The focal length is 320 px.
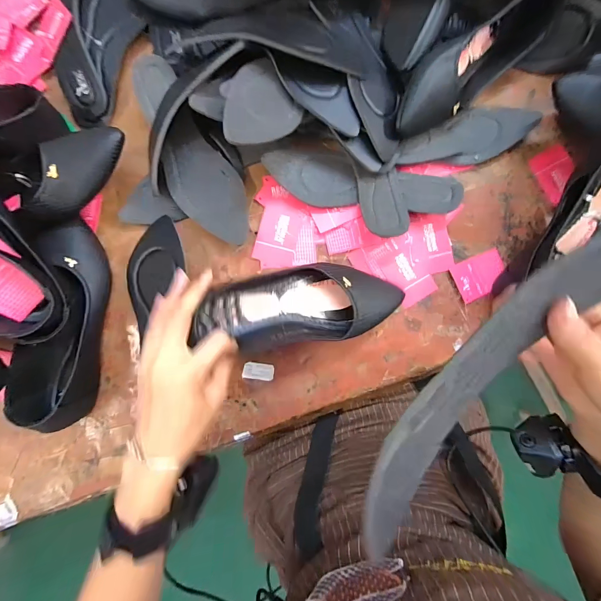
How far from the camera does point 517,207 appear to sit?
1.351 feet

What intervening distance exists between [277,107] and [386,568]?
0.46m

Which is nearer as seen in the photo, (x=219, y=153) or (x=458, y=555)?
(x=458, y=555)

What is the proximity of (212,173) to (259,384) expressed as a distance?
0.28 metres

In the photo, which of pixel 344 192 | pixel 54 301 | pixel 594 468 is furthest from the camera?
pixel 344 192

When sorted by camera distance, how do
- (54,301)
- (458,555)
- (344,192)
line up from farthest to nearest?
(344,192)
(54,301)
(458,555)

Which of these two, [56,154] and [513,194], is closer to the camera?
[56,154]

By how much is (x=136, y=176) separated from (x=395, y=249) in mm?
370

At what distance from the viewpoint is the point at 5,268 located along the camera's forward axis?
1.138 ft

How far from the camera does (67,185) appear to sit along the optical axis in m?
0.38

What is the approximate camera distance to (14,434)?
431 mm

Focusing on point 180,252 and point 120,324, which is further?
point 120,324

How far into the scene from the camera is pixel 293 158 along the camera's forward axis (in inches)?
15.70

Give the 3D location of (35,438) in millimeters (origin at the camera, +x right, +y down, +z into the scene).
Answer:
(-327, 168, 436)

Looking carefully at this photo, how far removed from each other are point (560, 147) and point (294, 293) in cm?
43.1

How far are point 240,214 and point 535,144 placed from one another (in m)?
0.42

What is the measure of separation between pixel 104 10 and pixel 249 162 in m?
0.27

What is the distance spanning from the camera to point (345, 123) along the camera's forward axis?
356mm

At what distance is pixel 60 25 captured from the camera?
16.09 inches

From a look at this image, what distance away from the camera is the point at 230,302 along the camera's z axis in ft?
1.20

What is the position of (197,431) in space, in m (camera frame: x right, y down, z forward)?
(-0.088, 0.111, 0.294)

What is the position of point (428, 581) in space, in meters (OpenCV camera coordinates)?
(0.095, 0.203, 0.243)

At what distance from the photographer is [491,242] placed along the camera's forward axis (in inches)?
16.11
